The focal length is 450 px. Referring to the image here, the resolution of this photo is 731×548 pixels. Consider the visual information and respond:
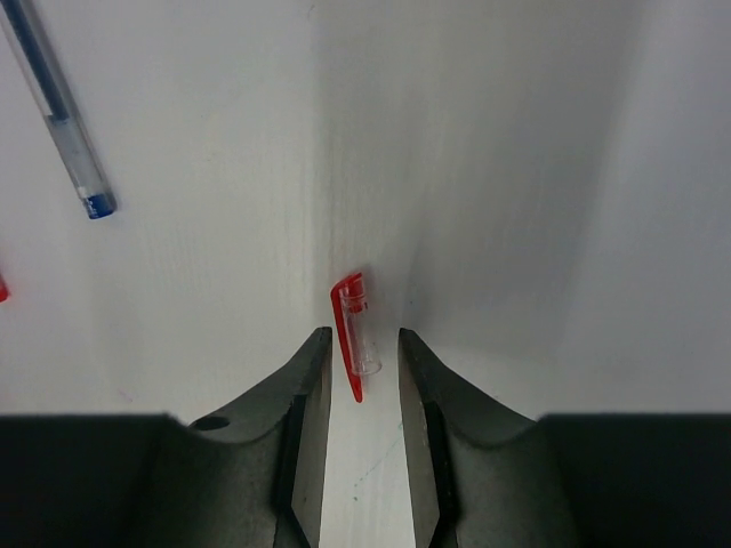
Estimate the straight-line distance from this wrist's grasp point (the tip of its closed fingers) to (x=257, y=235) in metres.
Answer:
0.051

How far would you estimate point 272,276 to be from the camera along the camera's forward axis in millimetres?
159

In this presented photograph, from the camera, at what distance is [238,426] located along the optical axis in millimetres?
71

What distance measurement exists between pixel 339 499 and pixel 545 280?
133 mm

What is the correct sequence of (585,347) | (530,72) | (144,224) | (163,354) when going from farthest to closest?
1. (163,354)
2. (144,224)
3. (585,347)
4. (530,72)

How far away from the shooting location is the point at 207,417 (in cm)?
7.6

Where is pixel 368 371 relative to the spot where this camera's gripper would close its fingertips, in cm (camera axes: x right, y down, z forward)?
(0.1, 1.5, 1.6)

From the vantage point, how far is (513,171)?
0.413 ft

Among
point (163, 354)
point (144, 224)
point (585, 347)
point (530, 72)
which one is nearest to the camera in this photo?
point (530, 72)

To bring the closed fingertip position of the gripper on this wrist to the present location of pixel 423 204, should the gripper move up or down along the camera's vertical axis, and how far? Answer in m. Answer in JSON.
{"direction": "up", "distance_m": 0.042}

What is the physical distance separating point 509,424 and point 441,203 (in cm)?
7.8

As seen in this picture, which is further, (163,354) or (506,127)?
(163,354)

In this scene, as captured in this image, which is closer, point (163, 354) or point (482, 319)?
point (482, 319)

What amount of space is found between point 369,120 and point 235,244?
0.212 feet

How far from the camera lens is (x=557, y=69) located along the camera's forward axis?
113 mm

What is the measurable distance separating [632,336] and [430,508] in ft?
0.317

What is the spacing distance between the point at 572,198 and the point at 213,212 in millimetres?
115

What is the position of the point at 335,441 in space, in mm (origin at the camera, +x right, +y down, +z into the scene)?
(-14, 67, 183)

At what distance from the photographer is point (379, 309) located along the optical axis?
0.154 m

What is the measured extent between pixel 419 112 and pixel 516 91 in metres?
0.026

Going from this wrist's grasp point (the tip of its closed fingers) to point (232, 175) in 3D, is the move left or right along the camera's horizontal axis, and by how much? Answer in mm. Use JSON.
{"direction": "left", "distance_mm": 44}

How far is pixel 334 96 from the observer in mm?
130

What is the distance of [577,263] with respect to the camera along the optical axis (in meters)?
0.131

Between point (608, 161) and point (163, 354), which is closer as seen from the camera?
point (608, 161)

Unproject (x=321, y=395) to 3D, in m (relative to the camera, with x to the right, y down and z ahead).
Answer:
(-0.012, 0.028, 0.109)

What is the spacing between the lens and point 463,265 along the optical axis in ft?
0.460

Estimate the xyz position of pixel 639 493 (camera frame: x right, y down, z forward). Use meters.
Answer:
(0.019, 0.015, 0.031)
